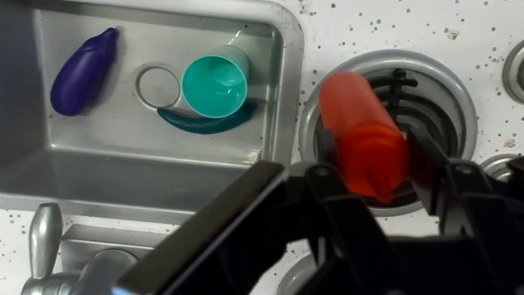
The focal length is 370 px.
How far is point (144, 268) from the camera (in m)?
0.081
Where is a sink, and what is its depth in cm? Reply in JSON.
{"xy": [290, 64], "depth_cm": 26.8}
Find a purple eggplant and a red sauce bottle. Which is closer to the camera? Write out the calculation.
Purple eggplant: pixel (84, 72), depth ≈ 32.5 cm
Red sauce bottle: pixel (350, 103), depth ≈ 18.1 cm
Comparison: 18.1 < 32.5
Closer to the camera: red sauce bottle
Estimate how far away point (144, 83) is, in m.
0.350
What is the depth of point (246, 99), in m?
0.351
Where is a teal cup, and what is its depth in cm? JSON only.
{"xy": [216, 82], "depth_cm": 29.2}
